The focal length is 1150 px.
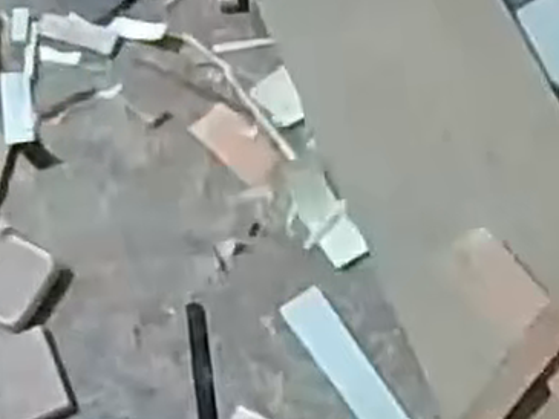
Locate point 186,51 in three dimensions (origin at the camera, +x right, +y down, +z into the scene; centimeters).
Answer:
(-6.5, -11.1, 80.8)

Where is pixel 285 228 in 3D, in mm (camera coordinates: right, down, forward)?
(4, 13, 749)

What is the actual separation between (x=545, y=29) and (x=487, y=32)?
4.4 centimetres

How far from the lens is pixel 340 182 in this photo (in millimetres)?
757

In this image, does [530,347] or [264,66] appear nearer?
[530,347]

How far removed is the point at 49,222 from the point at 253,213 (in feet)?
0.440

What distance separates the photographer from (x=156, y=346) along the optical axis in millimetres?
720

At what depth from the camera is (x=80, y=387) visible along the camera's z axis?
706 millimetres

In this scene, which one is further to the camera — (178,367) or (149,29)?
(149,29)

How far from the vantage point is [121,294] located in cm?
73.7

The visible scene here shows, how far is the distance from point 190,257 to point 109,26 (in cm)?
18.8

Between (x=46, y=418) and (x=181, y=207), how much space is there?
0.163 metres

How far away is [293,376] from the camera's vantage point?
70.2cm

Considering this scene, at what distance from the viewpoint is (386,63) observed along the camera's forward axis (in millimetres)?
785

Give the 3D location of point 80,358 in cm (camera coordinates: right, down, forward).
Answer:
(-12.4, 9.3, 71.7)

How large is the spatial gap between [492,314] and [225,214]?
18.7 cm

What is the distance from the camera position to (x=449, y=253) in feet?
2.372

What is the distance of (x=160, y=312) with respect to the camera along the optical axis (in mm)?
730

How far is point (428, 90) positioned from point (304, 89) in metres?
0.085

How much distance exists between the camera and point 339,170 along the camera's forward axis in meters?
0.761
